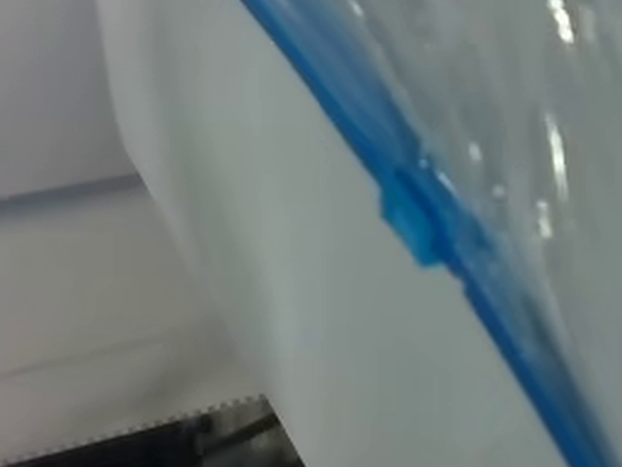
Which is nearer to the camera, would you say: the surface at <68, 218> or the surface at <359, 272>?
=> surface at <359, 272>
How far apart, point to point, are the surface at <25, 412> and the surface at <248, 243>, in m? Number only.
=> 1.0
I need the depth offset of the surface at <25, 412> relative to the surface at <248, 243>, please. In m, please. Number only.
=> 0.9
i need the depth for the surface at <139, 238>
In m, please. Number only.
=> 1.3
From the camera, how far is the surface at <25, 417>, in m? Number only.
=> 1.4
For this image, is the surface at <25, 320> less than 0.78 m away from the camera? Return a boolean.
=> False
